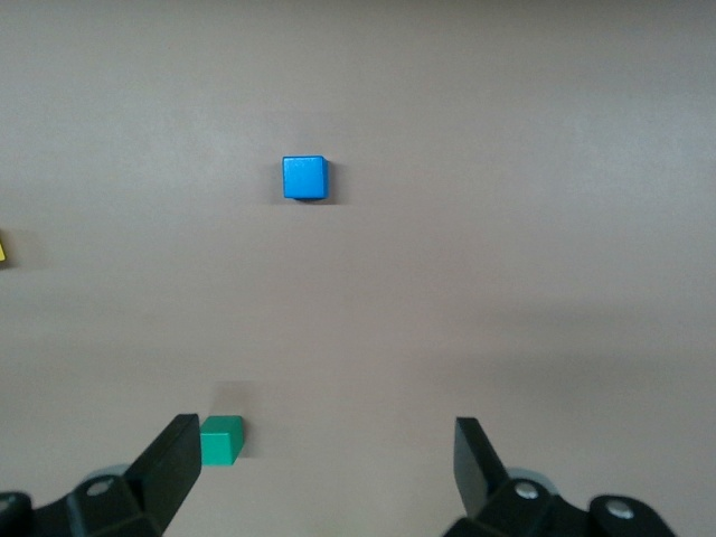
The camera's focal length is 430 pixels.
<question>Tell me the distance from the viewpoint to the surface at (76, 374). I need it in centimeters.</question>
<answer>62.9 cm</answer>
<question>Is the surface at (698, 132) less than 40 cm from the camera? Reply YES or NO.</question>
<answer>NO</answer>
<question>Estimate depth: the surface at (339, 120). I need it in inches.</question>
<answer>22.0 in</answer>
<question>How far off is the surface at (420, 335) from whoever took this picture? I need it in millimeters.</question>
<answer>598 mm</answer>
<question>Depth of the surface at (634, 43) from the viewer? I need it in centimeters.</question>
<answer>53.0 cm</answer>
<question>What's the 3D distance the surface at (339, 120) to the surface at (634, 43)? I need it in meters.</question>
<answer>0.377 m</answer>
